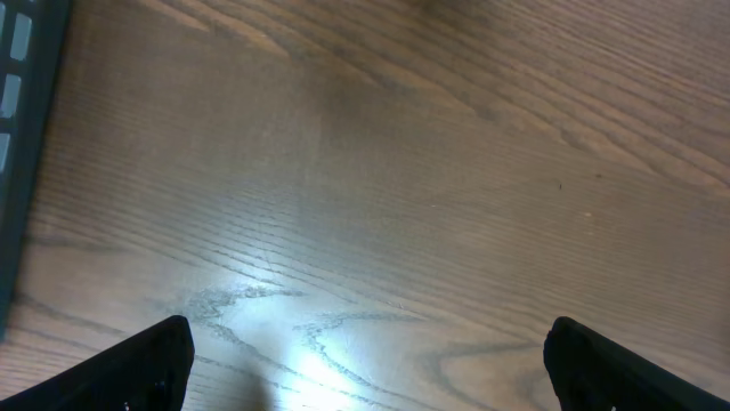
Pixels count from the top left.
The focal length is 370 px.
<question>Is point 134,96 less than 0.5 m out from the lens? (Y/N)</question>
<answer>Y</answer>
<question>What distance is point 383,296 from the camera at? Report lengths in m.</question>
<answer>0.322</answer>
<question>Depth reading at point 207,293? Report lengths in m.</question>
<answer>0.304</answer>
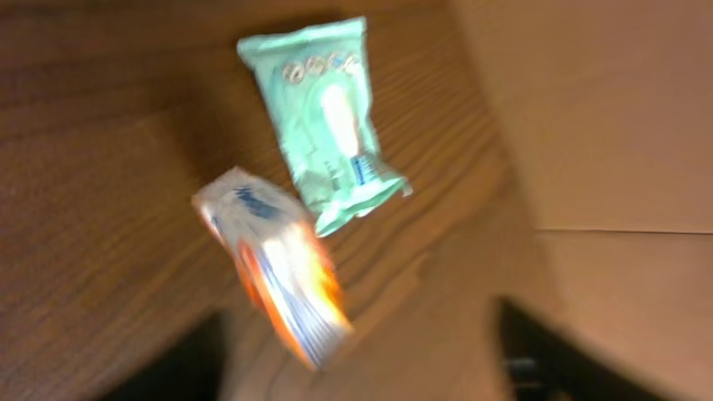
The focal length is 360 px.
<question>Is point 211,154 less than 0.1 m out from the lens? (Y/N)</question>
<answer>N</answer>
<question>What distance is point 656,158 from the camera at? Report lengths in m.</question>
<answer>0.306</answer>
<question>Depth reading at point 108,374? Report lengths in m.</question>
<answer>0.173</answer>
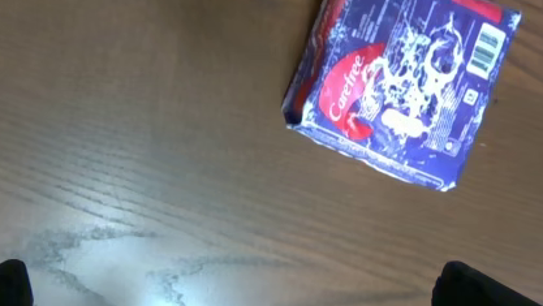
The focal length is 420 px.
<question>Is point 154,37 less than 0.6 m out from the lens? (Y/N)</question>
<answer>Y</answer>
<question>What distance is point 198,89 from the camera at? Report lengths in m.</question>
<answer>0.301</answer>
<question>Depth reading at point 97,297? Report lengths in m.</question>
<answer>0.306</answer>
